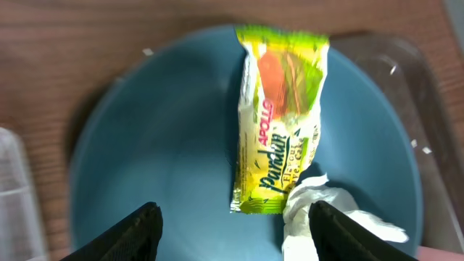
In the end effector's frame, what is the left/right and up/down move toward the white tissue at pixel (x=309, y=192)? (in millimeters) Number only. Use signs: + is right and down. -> [55, 41]
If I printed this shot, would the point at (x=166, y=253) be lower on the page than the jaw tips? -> yes
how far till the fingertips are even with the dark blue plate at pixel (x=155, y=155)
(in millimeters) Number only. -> 67
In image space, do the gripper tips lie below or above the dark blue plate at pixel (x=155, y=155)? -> below
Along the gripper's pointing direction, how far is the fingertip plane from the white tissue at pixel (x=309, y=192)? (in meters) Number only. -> 0.060
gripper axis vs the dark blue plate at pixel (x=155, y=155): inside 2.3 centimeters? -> no
